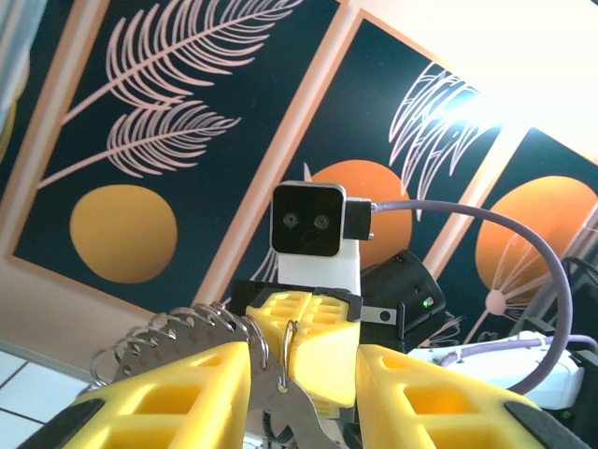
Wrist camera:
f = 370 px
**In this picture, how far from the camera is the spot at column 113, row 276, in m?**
roughly 0.647 metres

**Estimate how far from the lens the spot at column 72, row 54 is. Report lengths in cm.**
roughly 55.8 centimetres

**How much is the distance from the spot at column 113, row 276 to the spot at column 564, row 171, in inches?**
roughly 33.0 inches

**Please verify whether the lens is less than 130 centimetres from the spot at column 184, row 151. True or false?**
true

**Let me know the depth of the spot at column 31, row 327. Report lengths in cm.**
roughly 64.8 centimetres

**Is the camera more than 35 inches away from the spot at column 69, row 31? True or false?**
false

